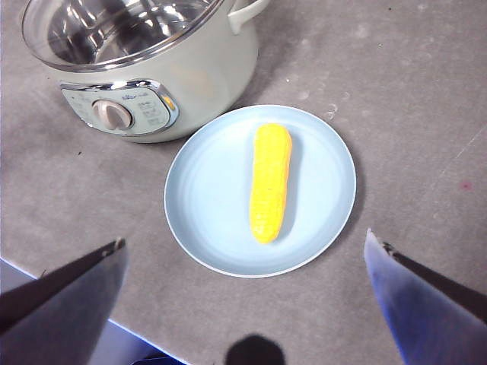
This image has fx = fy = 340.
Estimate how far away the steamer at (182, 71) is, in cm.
36.5
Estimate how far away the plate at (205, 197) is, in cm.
35.2
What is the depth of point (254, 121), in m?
0.406
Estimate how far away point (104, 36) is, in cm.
45.7
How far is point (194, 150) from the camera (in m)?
0.398
